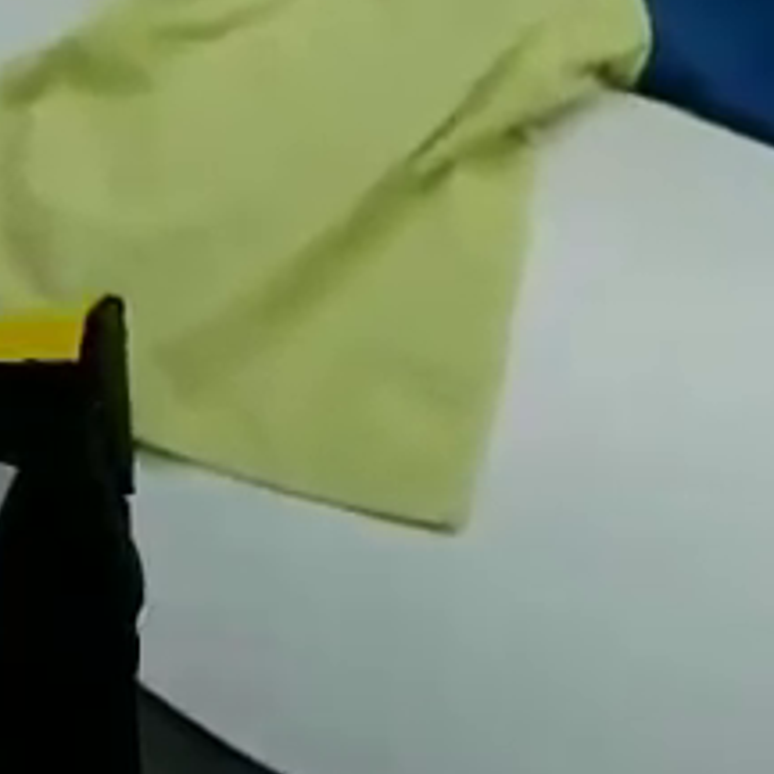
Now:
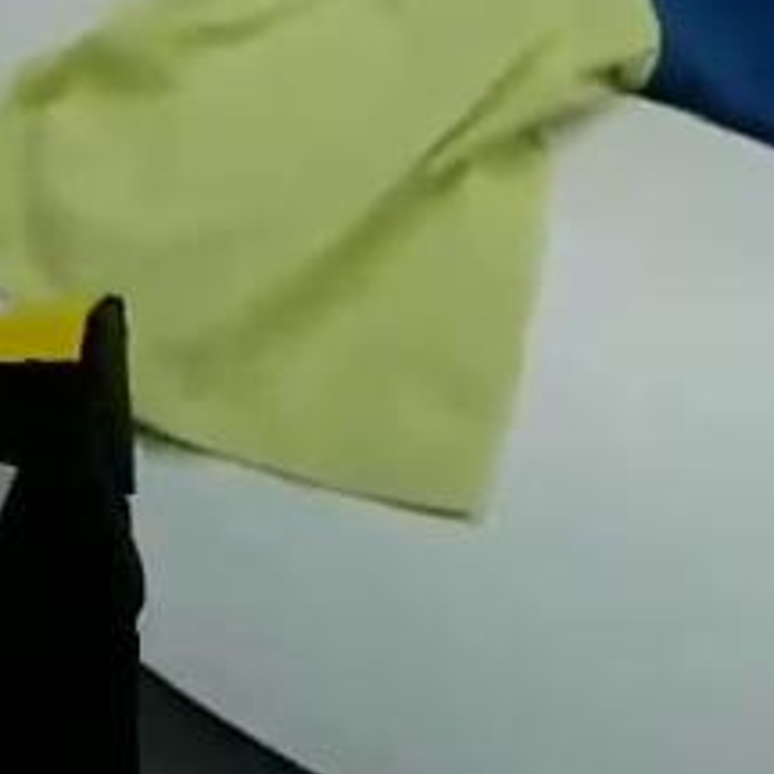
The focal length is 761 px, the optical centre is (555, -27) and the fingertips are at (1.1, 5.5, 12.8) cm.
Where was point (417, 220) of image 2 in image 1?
[403, 219]
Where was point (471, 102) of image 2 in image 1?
[456, 100]
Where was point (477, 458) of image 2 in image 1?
[459, 466]
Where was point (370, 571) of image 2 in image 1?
[355, 580]
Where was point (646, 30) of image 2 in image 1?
[637, 24]
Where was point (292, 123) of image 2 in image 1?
[274, 121]
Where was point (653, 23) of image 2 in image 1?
[644, 17]
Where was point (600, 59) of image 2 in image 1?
[589, 54]
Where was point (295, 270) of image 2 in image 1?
[280, 270]
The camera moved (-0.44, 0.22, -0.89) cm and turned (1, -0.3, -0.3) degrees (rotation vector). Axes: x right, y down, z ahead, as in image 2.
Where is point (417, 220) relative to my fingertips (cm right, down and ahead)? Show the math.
Match in image 1: (403, 219)
Lens distortion: too large to triangulate
Depth by eye ≈ 30.2 cm
Right of the camera ≈ -5.8 cm
Down from the camera ≈ 10.3 cm
From the fingertips = (right, down, depth) - fingertips = (-5.8, 10.3, 30.2) - (1.1, 5.5, 12.8) = (-6.9, 4.8, 17.4) cm
Would closing now pinch that exact spot? no
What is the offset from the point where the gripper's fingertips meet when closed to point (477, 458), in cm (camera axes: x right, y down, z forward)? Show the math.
Match in image 1: (459, 466)
Lens distortion: too large to triangulate
Depth by eye ≈ 22.7 cm
Right of the camera ≈ -2.7 cm
Down from the camera ≈ 17.0 cm
From the fingertips = (right, down, depth) - fingertips = (-2.7, 17.0, 22.7) - (1.1, 5.5, 12.8) = (-3.8, 11.5, 9.9) cm
Would closing now pinch that exact spot? no
